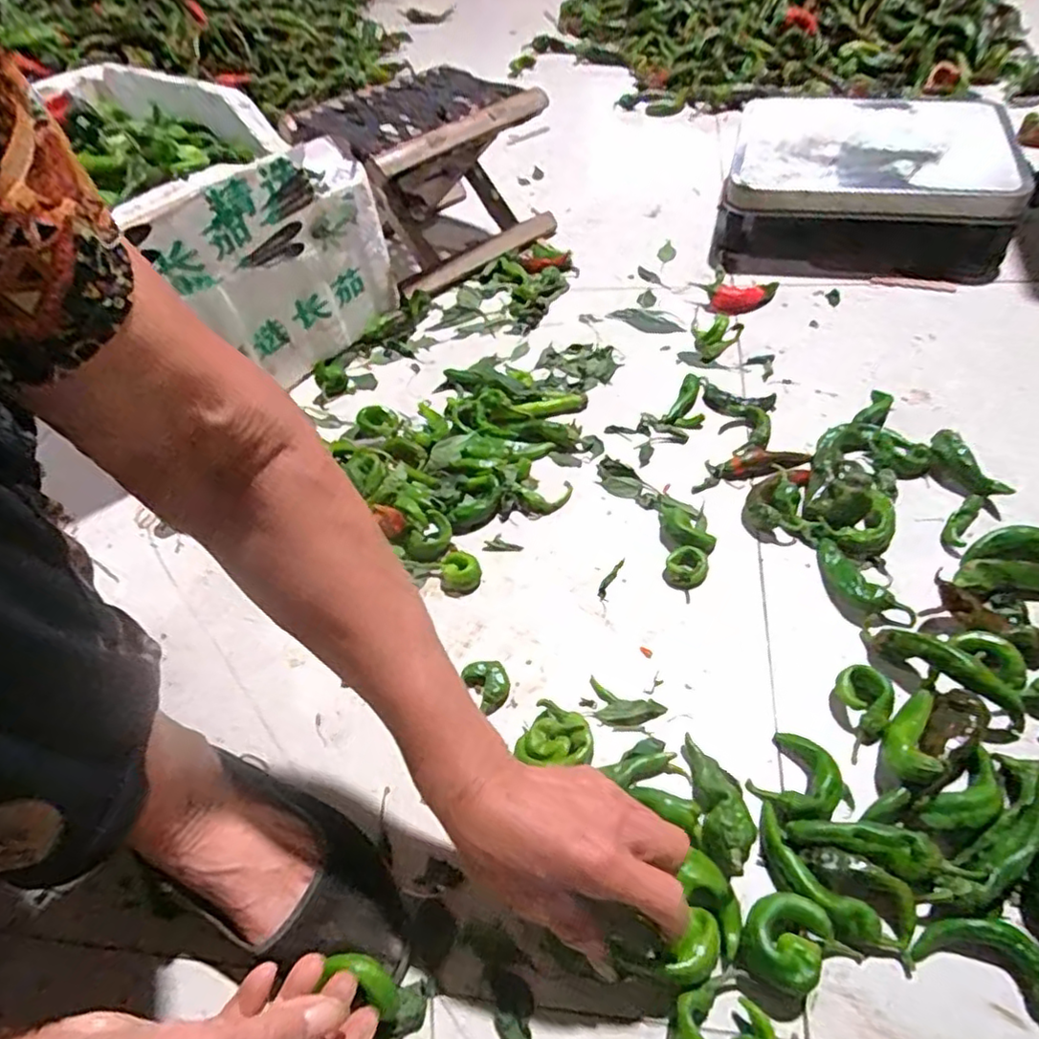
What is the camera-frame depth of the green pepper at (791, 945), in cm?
37.1
